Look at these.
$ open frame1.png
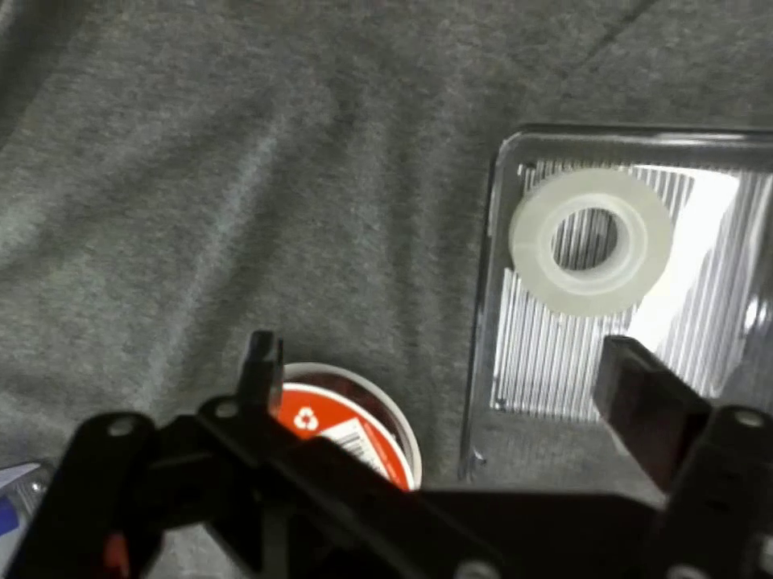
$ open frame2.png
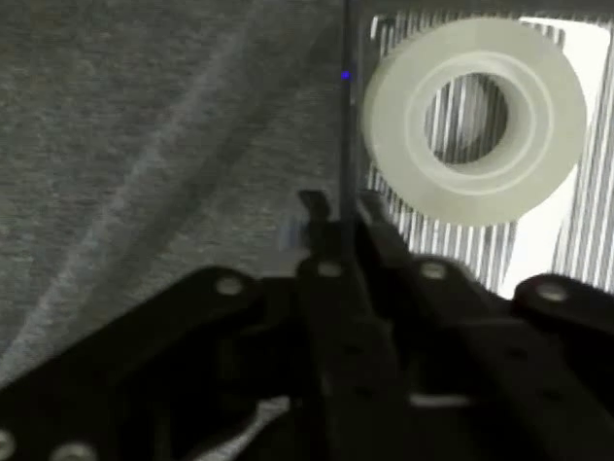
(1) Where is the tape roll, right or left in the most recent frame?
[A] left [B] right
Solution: B
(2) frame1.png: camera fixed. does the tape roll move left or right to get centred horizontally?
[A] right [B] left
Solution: B
